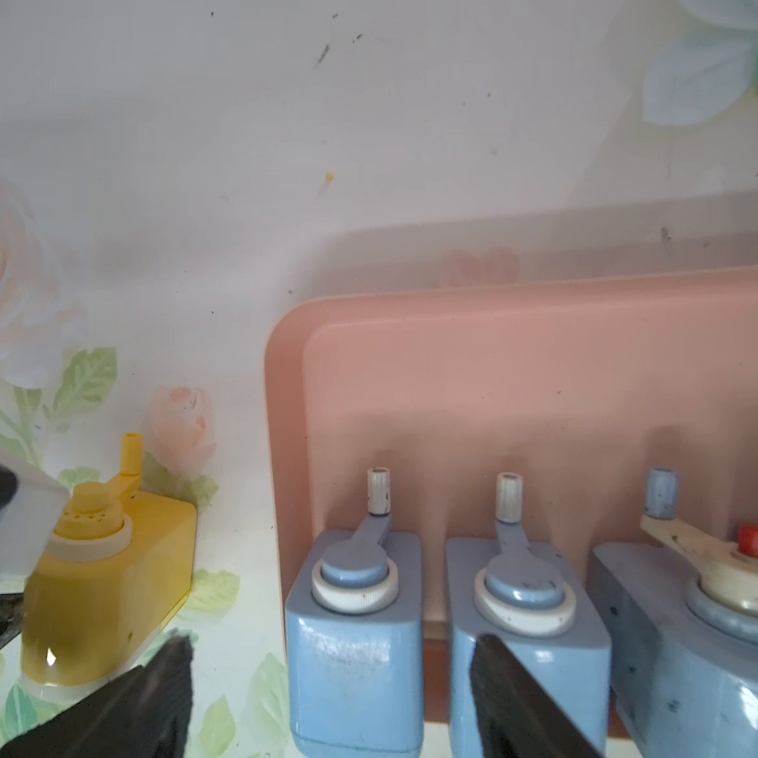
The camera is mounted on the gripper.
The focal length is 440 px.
**Question:** Are the gripper fingertips closer than 40 centimetres to the pink tray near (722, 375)? Return JSON.
**Answer:** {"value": true}

**Question:** Teleop check — nudging the hand 10 centimetres forward, would it still be short of the yellow sharpener near (110, 580)? Return JSON.
**Answer:** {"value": false}

**Question:** Should the end effector go left or right so it's aligned with the yellow sharpener near (110, 580)? Return JSON.
**Answer:** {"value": "left"}

